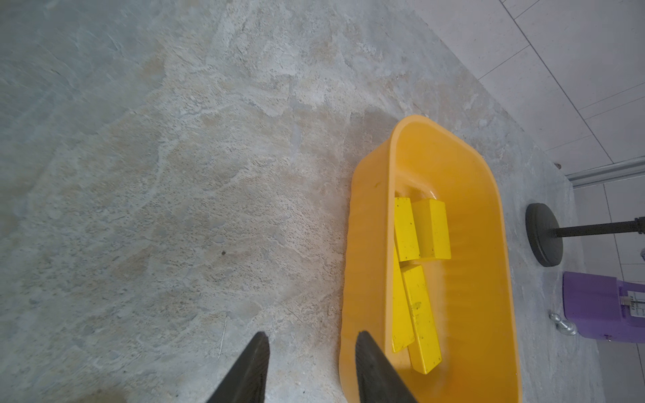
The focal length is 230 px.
Input: Robot, is the orange-yellow tub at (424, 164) under 0.1 m from your finger tips? Answer yes or no.
Output: no
Input: Robot, is the matte yellow block at (404, 219) under 0.07 m from your finger tips? Answer yes or no.
Output: no
